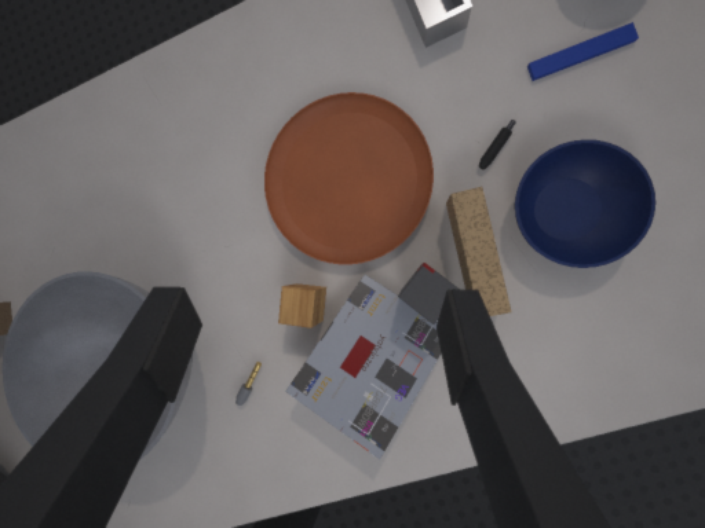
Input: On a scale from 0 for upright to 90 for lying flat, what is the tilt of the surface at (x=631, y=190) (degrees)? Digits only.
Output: 30
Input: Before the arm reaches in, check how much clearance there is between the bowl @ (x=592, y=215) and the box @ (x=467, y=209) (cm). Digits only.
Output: 2.4
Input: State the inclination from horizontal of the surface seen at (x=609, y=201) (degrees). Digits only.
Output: 35
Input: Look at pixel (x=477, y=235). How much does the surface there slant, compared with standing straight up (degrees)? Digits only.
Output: 90
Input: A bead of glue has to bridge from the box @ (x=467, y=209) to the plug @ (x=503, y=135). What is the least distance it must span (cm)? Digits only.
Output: 2.7
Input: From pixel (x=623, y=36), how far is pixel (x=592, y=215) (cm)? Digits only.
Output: 16.2
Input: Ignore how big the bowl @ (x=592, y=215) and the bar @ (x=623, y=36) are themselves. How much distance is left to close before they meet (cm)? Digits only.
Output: 7.7
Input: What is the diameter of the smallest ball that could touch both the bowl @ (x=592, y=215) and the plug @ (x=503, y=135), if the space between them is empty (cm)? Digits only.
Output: 3.5
